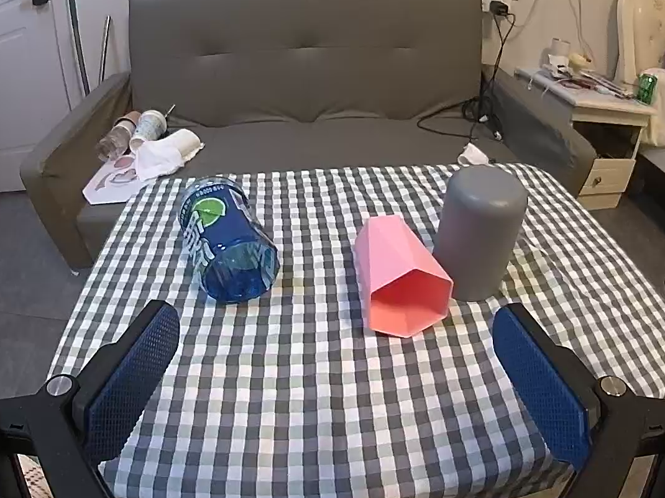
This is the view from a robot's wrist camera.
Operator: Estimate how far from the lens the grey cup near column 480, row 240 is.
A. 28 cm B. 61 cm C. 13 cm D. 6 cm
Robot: A
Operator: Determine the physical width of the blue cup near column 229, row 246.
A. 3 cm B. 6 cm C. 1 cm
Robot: B
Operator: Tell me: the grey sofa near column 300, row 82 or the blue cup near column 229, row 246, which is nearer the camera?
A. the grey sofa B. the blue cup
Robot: B
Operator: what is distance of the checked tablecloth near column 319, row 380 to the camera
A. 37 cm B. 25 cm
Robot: B
